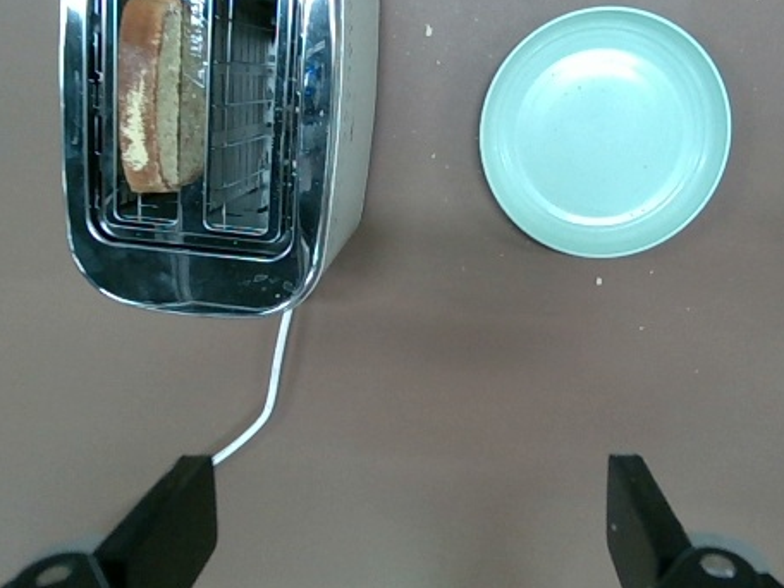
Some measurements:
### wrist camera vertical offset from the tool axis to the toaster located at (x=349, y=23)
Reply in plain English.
6.1 inches up relative to the gripper axis.

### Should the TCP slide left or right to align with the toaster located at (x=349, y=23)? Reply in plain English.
Left for the toaster located at (x=349, y=23).

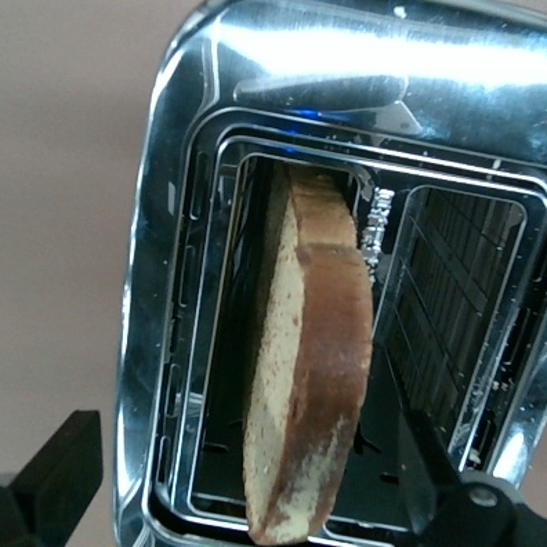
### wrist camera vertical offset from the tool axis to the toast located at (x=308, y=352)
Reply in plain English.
1.3 inches up relative to the gripper axis.

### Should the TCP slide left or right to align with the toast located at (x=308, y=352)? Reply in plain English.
Right for the toast located at (x=308, y=352).

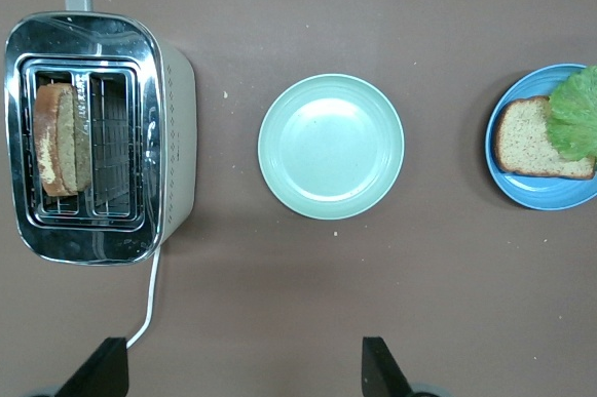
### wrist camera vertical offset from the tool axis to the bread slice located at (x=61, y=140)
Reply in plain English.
3.7 inches up relative to the gripper axis.

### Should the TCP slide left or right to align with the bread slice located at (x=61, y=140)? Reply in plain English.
Left for the bread slice located at (x=61, y=140).

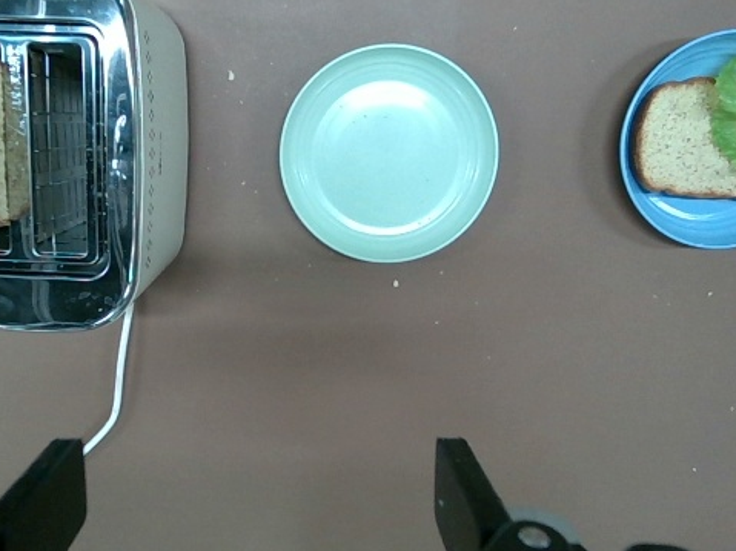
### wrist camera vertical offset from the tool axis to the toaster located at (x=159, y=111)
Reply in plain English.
4.8 inches up relative to the gripper axis.

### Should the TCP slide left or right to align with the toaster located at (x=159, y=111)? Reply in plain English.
Left for the toaster located at (x=159, y=111).

